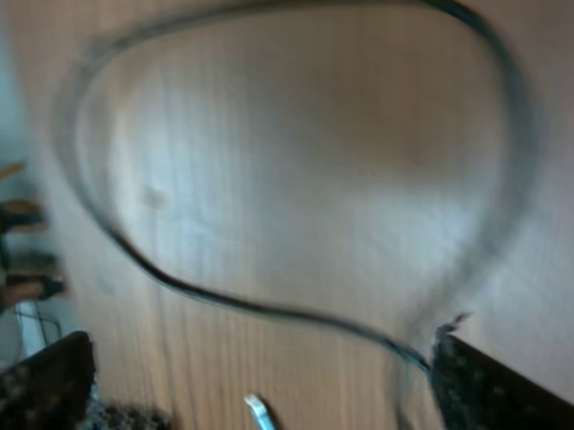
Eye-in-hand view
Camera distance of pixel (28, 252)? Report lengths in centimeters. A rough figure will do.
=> Roughly 129 cm.
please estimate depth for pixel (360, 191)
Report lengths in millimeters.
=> Roughly 198 mm.
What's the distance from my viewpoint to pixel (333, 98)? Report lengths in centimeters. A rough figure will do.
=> Roughly 19 cm.
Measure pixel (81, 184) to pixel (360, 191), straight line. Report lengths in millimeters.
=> Roughly 169 mm.
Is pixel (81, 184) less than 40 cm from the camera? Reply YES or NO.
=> YES.
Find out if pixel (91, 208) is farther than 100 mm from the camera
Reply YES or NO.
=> YES.
